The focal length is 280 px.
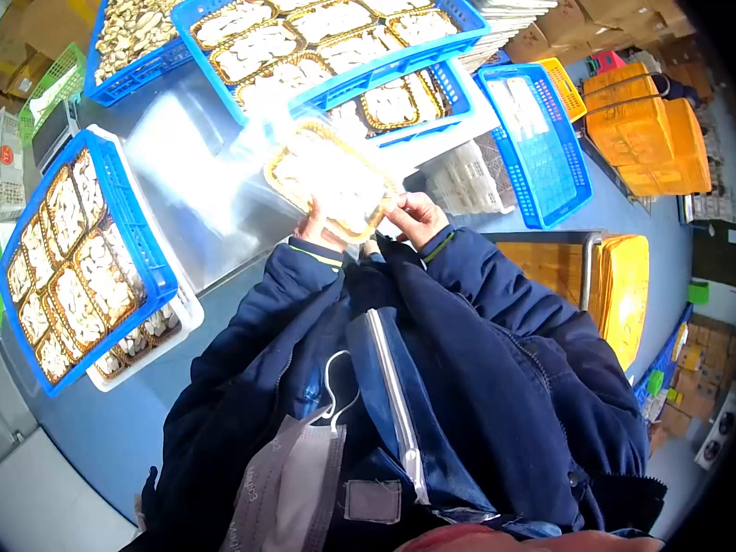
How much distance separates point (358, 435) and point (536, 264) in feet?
3.573

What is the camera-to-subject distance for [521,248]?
1041 millimetres

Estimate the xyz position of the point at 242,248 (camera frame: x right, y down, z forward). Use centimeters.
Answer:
(-27.0, -5.9, 57.1)

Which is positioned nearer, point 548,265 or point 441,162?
point 548,265

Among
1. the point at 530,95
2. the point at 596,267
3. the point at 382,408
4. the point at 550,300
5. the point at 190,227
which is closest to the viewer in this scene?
the point at 382,408

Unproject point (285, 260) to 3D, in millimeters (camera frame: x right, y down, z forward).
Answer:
(-112, -21, 374)

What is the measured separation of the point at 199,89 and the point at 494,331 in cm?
74.8

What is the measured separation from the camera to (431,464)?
0.451 ft

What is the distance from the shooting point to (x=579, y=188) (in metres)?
0.938

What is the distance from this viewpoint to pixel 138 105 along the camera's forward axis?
446 millimetres

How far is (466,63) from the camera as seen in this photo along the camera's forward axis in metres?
0.964

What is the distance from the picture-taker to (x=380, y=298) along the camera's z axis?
0.407 m

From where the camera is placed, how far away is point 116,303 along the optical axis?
379mm

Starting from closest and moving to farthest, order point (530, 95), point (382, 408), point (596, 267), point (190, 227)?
point (382, 408), point (190, 227), point (596, 267), point (530, 95)

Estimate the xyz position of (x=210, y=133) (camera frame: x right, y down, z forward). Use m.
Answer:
(-0.336, -0.313, 0.490)

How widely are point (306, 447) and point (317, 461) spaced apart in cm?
1.5

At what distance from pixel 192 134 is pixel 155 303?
0.391m

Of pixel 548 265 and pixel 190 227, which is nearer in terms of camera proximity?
pixel 190 227

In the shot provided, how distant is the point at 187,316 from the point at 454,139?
2.431 ft

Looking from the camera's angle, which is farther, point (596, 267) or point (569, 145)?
point (569, 145)

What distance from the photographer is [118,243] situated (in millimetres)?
378

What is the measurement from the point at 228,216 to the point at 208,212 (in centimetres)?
5.0

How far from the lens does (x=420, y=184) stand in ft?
4.643
